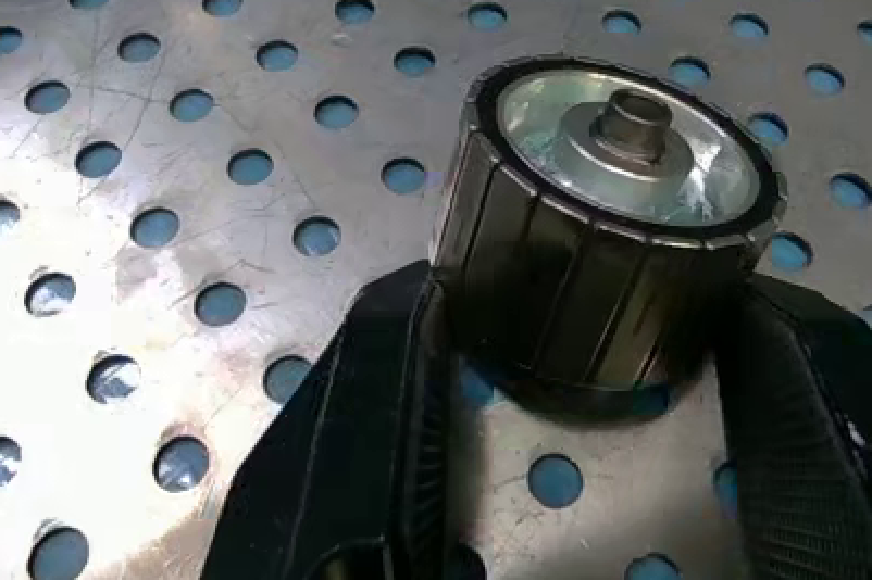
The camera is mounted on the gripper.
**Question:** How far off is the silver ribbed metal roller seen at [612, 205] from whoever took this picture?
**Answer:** 9 cm

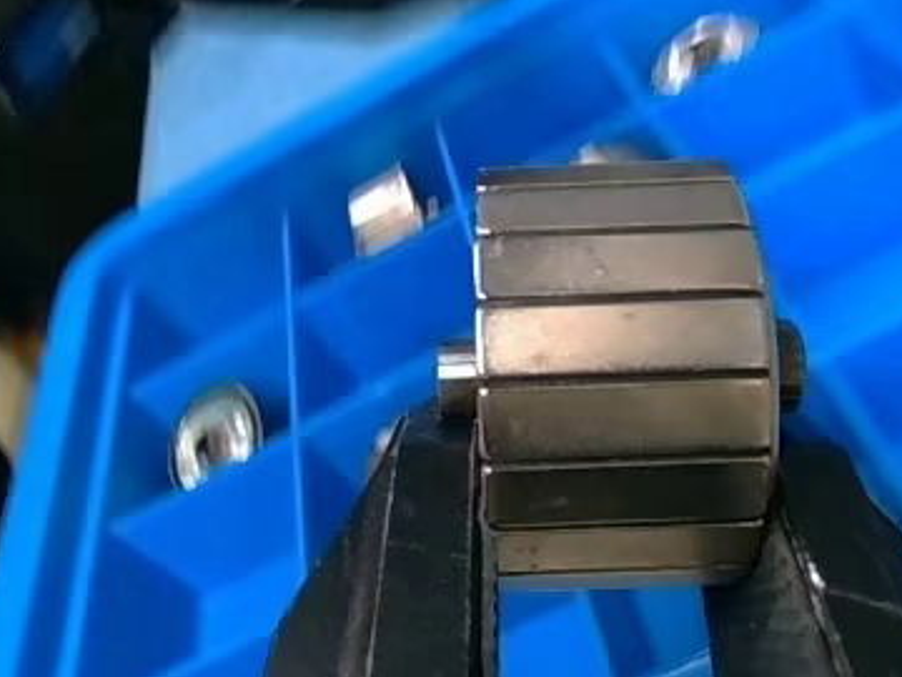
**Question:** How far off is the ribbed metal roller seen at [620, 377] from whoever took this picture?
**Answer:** 8 cm

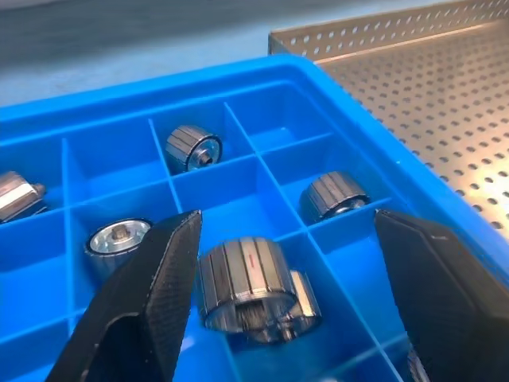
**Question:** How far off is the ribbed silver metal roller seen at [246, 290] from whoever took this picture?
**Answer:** 11 cm

